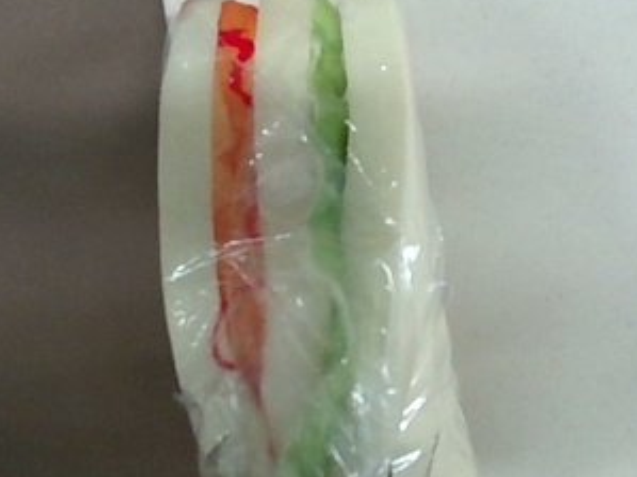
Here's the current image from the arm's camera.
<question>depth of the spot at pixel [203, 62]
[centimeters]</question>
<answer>roughly 14.0 cm</answer>
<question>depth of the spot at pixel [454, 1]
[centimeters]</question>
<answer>roughly 21.1 cm</answer>
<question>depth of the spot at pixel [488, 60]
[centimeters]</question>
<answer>roughly 21.4 cm</answer>
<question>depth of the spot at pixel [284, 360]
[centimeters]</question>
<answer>roughly 12.5 cm</answer>
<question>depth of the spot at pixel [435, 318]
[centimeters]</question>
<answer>roughly 14.6 cm</answer>
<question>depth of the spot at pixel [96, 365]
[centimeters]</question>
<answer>roughly 25.3 cm</answer>
